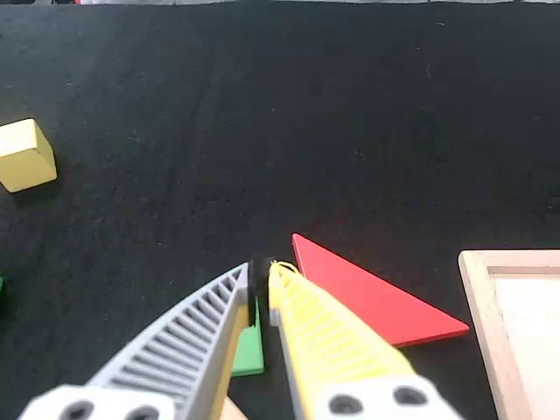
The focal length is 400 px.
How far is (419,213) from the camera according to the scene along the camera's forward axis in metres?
0.219

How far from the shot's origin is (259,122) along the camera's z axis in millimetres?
267

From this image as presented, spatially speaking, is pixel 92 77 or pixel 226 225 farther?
pixel 92 77

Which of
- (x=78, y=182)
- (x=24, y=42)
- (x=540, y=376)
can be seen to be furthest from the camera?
(x=24, y=42)

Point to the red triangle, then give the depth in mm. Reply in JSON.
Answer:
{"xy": [367, 294], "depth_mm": 185}

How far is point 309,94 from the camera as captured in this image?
281 millimetres

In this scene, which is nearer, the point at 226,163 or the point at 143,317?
the point at 143,317

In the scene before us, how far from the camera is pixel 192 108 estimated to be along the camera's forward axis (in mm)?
278

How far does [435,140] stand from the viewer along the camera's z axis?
0.250 metres

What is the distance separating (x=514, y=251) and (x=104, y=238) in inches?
8.35

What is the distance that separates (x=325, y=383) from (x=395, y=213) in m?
0.156

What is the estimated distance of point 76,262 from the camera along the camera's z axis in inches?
8.25

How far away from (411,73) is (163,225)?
20.6 centimetres

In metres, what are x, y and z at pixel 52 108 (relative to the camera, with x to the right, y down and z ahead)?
(-0.156, -0.069, 0.285)

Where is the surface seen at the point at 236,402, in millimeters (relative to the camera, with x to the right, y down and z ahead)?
(-14, 83, 168)

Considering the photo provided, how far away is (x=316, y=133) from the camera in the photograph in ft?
0.847

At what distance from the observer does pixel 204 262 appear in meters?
0.206

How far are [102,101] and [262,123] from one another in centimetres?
11.9
